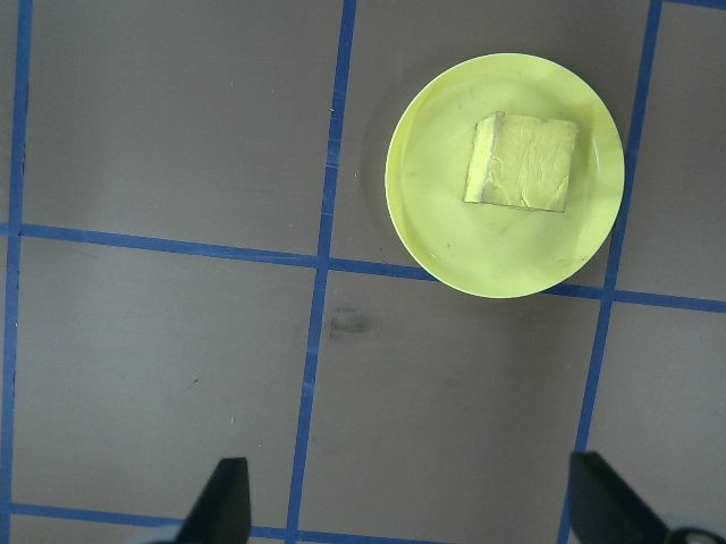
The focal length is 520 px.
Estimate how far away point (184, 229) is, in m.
0.415
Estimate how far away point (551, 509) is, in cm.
45.8
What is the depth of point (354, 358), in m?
0.433
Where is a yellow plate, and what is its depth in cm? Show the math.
Location: (497, 252)
Edge pixels: (504, 53), (504, 297)
Span in the image = 297 - 53 = 244 px
Actual span ~ 18.5 cm
Depth = focal length * actual span / span in the image = 520 * 18.5 / 244 = 39.4 cm
